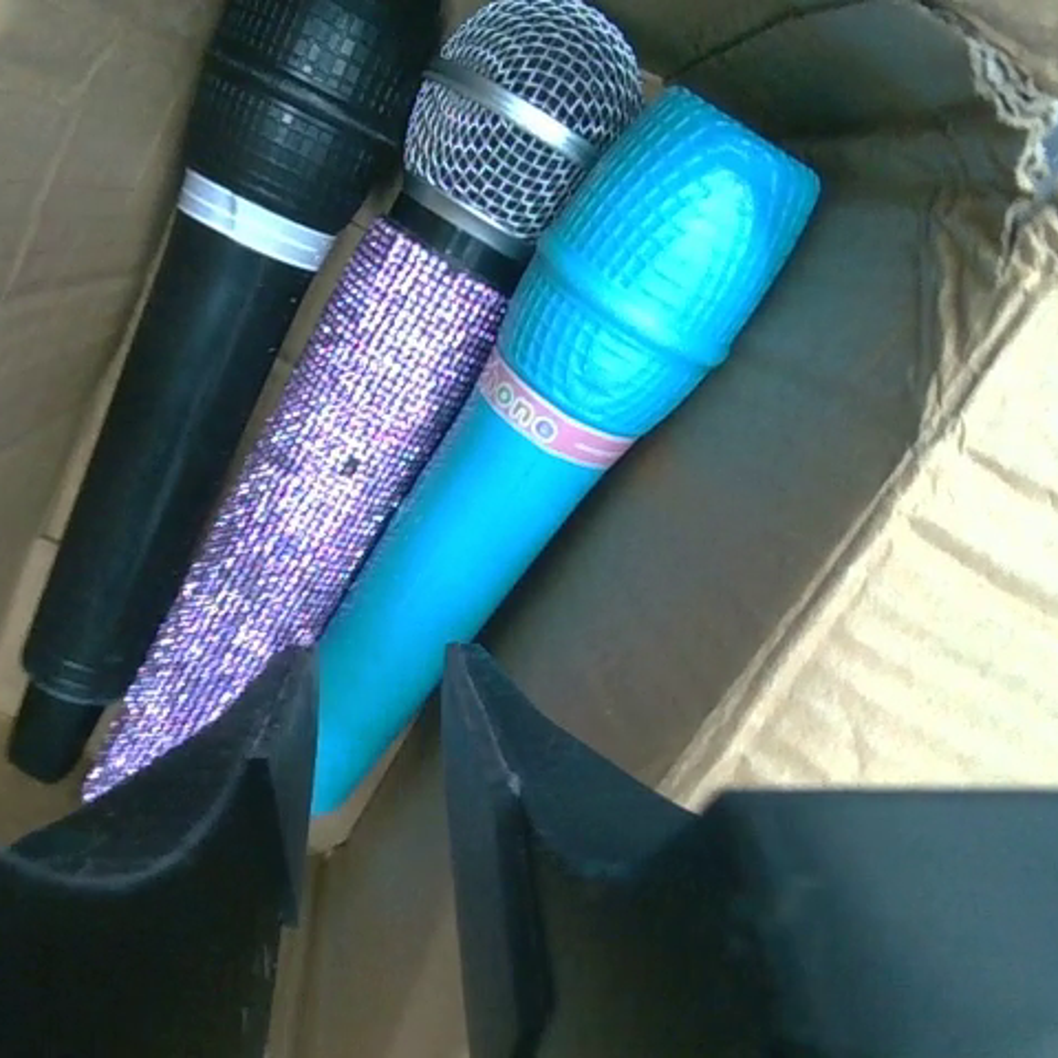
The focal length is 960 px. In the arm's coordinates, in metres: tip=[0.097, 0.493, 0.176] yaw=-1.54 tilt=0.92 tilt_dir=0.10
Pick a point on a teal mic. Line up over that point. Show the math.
Teal mic: at (673, 236)
Going straight down, the gripper lands at: (389, 626)
Gap right in the image ≈ 0.059 m
Gap up in the image ≈ 0.076 m
Image right, in the arm's axes = (cos(yaw), sin(yaw)) = (cos(-1.54), sin(-1.54)) = (0.031, -1.000)
Image up, in the arm's axes = (-sin(yaw), cos(yaw)) = (1.000, 0.031)
Move = gap right × image right + gap up × image up = 0.059 × (0.031, -1.000) + 0.076 × (1.000, 0.031) = (0.078, -0.057) m
New position = tip + move = (0.097, 0.493) + (0.078, -0.057) = (0.175, 0.436) m
Length of the move = √(0.078² + (-0.057)²) = 0.097 m
Lined up before the move (within 0.02 m)? 0.097 ≥ 0.02, so no
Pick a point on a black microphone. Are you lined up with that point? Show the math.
Black microphone: at (316, 65)
Going straight down, the gripper lands at: (389, 626)
Gap right in the image ≈ -0.011 m
Gap up in the image ≈ 0.121 m
Image right, in the arm's axes = (cos(yaw), sin(yaw)) = (cos(-1.54), sin(-1.54)) = (0.031, -1.000)
Image up, in the arm's axes = (-sin(yaw), cos(yaw)) = (1.000, 0.031)
Move = gap right × image right + gap up × image up = -0.011 × (0.031, -1.000) + 0.121 × (1.000, 0.031) = (0.121, 0.015) m
New position = tip + move = (0.097, 0.493) + (0.121, 0.015) = (0.218, 0.508) m
Length of the move = √(0.121² + 0.015²) = 0.122 m
Lined up (within 0.02 m)? 0.122 ≥ 0.02, so no
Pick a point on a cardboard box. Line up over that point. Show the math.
Cardboard box: at (937, 567)
Going straight down, the gripper lands at: (389, 626)
Gap right in the image ≈ 0.088 m
Gap up in the image ≈ 0.012 m
Image right, in the arm's axes = (cos(yaw), sin(yaw)) = (cos(-1.54), sin(-1.54)) = (0.031, -1.000)
Image up, in the arm's axes = (-sin(yaw), cos(yaw)) = (1.000, 0.031)
Move = gap right × image right + gap up × image up = 0.088 × (0.031, -1.000) + 0.012 × (1.000, 0.031) = (0.015, -0.088) m
New position = tip + move = (0.097, 0.493) + (0.015, -0.088) = (0.112, 0.405) m
Length of the move = √(0.015² + (-0.088)²) = 0.089 m
Lined up before the move (within 0.02 m)? 0.089 ≥ 0.02, so no
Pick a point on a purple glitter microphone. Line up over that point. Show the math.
Purple glitter microphone: at (530, 98)
Going straight down, the gripper lands at: (389, 626)
Gap right in the image ≈ 0.033 m
Gap up in the image ≈ 0.112 m
Image right, in the arm's axes = (cos(yaw), sin(yaw)) = (cos(-1.54), sin(-1.54)) = (0.031, -1.000)
Image up, in the arm's axes = (-sin(yaw), cos(yaw)) = (1.000, 0.031)
Move = gap right × image right + gap up × image up = 0.033 × (0.031, -1.000) + 0.112 × (1.000, 0.031) = (0.113, -0.030) m
New position = tip + move = (0.097, 0.493) + (0.113, -0.030) = (0.210, 0.463) m
Length of the move = √(0.113² + (-0.030)²) = 0.117 m
Lined up before the move (within 0.02 m)? 0.117 ≥ 0.02, so no
